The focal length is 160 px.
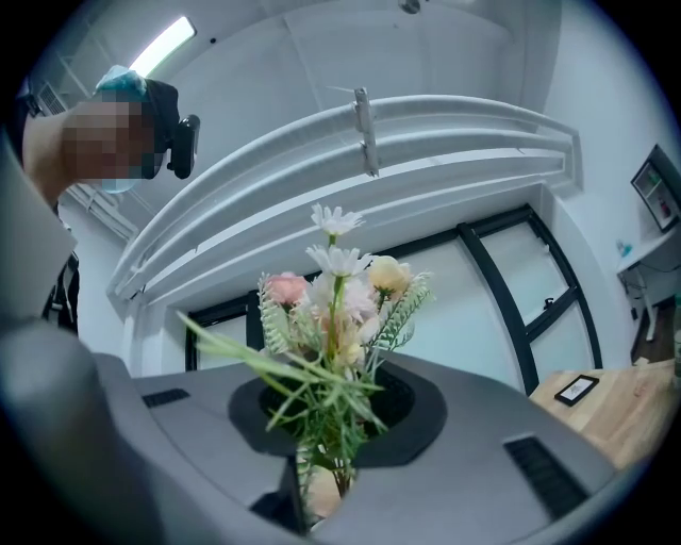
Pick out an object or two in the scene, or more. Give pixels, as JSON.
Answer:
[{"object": "flowers", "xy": [341, 303]}]

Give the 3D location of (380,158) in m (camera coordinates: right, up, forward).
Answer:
(0.194, 0.554, 0.695)

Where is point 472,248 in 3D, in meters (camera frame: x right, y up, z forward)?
(0.908, 0.142, 0.921)

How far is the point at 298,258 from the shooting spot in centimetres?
96.1

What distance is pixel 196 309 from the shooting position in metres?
1.226

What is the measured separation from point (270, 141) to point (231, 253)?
0.848 meters

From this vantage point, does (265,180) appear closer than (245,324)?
Yes

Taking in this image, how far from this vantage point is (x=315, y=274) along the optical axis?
1145mm

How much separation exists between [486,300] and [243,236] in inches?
66.13

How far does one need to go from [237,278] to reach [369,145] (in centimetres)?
110.3

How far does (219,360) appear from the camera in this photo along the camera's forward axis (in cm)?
105.1

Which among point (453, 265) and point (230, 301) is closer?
point (453, 265)

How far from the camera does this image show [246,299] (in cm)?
117.1

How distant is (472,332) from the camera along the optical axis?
2.581ft

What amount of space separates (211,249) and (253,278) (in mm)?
399

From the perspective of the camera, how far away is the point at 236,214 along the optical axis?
779 mm

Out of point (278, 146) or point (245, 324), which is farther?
point (245, 324)

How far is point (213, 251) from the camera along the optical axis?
3.256 feet
